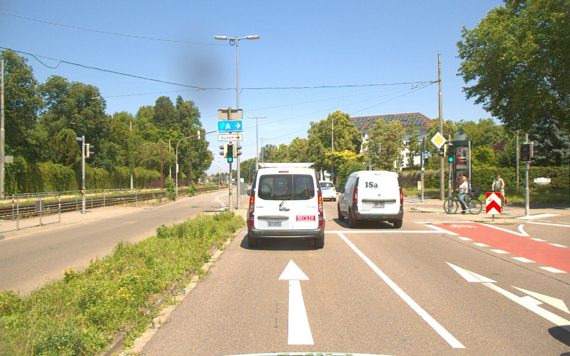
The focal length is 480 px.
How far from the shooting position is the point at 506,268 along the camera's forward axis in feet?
28.7

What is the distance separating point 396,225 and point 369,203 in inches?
68.2

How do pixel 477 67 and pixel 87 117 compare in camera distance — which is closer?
pixel 477 67

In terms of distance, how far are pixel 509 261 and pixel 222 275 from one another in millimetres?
5629

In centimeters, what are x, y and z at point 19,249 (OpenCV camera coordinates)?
(-631, 166, 1117)

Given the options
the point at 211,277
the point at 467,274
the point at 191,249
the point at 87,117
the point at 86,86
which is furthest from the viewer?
the point at 86,86

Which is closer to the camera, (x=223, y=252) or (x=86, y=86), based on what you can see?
(x=223, y=252)

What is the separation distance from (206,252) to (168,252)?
0.80m

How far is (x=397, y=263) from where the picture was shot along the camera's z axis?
29.4 feet

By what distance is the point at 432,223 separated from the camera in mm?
16590

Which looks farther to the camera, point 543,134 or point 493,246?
point 543,134

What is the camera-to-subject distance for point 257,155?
5696cm

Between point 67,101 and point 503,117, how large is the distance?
165 feet

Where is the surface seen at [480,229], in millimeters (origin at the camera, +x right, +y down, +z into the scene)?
(5828, 1598, 14660)

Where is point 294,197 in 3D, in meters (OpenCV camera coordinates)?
(0.11, 0.44, 10.16)

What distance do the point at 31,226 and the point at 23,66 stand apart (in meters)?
28.6

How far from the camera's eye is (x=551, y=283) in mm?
7435

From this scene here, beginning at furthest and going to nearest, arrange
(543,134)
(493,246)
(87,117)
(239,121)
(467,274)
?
1. (87,117)
2. (543,134)
3. (239,121)
4. (493,246)
5. (467,274)

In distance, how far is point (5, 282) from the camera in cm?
737

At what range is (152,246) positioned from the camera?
9249 mm

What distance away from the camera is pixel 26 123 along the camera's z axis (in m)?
40.4

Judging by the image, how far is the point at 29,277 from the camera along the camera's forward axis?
7.74 meters

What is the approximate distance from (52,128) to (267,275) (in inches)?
2385
